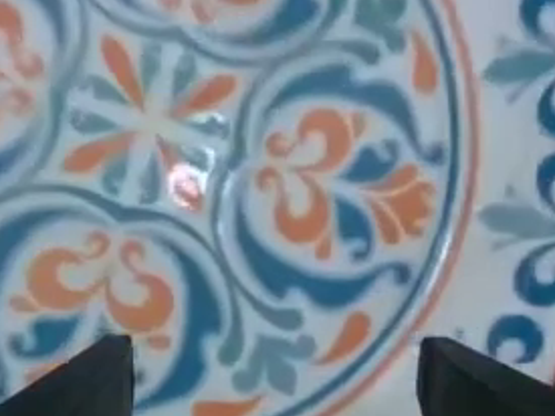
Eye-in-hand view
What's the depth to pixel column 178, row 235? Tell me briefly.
In this image, the depth of pixel column 178, row 235 is roughly 5.5 inches.
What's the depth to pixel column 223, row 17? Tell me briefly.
In this image, the depth of pixel column 223, row 17 is roughly 5.8 inches.
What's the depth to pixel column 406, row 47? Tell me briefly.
In this image, the depth of pixel column 406, row 47 is roughly 6.1 inches.
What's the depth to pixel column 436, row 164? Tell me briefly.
In this image, the depth of pixel column 436, row 164 is roughly 6.1 inches.
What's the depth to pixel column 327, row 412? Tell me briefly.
In this image, the depth of pixel column 327, row 412 is roughly 5.6 inches.
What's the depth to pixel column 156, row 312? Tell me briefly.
In this image, the depth of pixel column 156, row 312 is roughly 5.4 inches.
